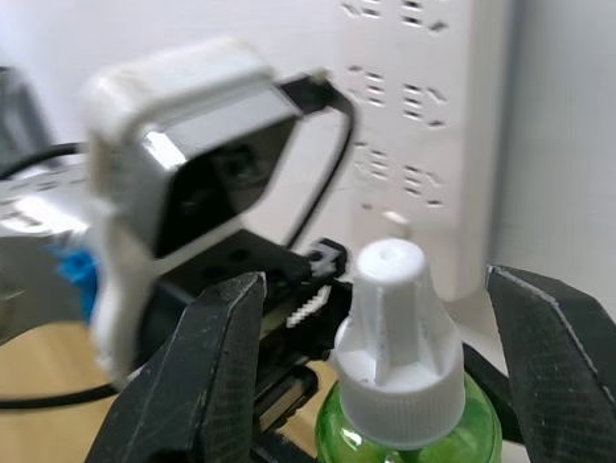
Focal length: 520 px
Looking at this photo, what's the depth of the spot at x=485, y=160, in metres? Roughly is fine. 0.24 m
camera to the bottle seen at x=405, y=454 distance pls
Answer in metres. Roughly is fine. 0.12 m
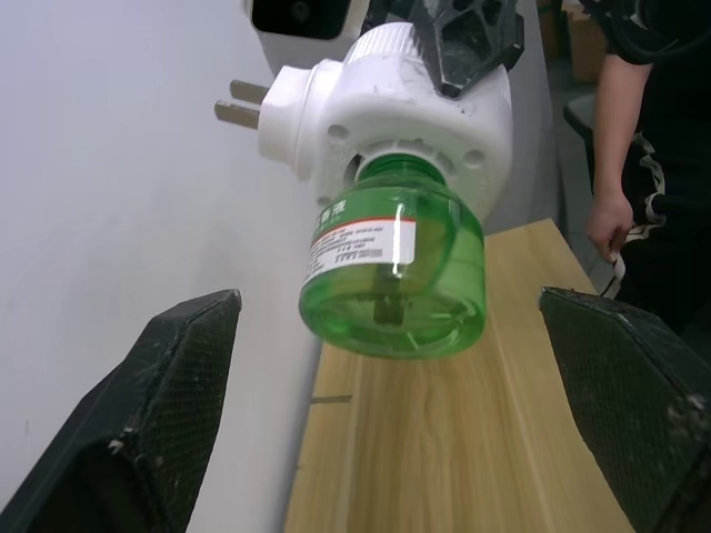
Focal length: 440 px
Looking at this photo, what's the depth of the person seen at x=643, y=154, in metres? Roughly is fine. 0.87 m
camera to the spot at x=264, y=512 distance pls
Answer in metres. Roughly is fine. 0.36 m
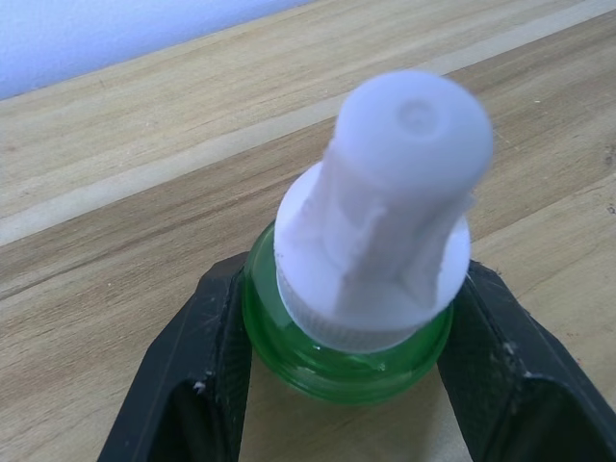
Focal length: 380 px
Looking at this photo, what's the depth of the capped green bottle seen at x=361, y=289, in metres? Roughly is fine. 0.06 m
camera to the spot at x=310, y=99 distance pls
Answer in metres. Roughly is fine. 0.14 m
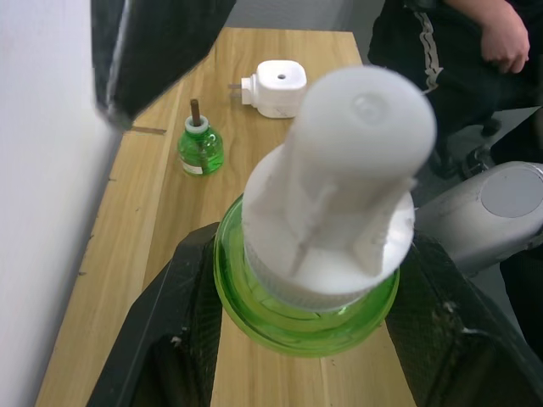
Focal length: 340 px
Looking at this photo, what's the depth of the dark wick stick seen at x=195, y=112, in metres? Roughly is fine. 0.29 m
camera to the spot at x=19, y=364 distance pls
Answer in metres. Roughly is fine. 0.23 m
